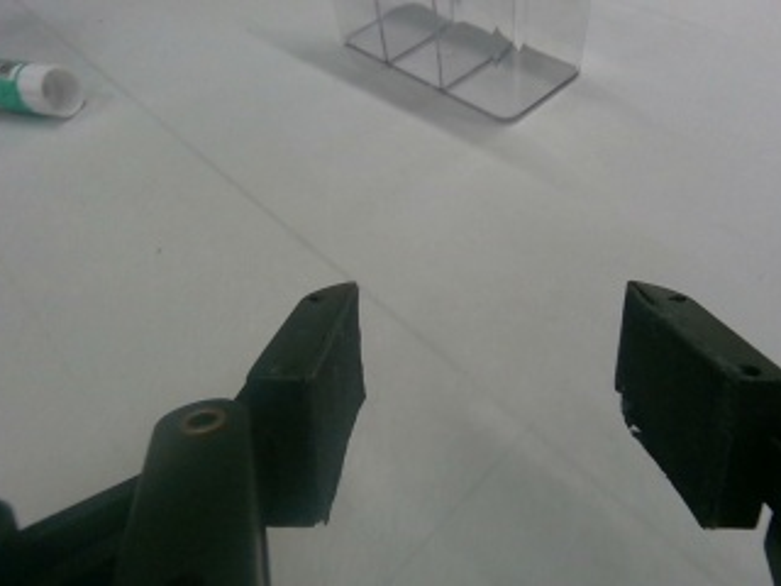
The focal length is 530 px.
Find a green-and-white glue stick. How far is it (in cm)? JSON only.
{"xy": [18, 86], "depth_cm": 26.2}
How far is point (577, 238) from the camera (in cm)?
20.2
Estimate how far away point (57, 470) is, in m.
0.163
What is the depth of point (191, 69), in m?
0.300
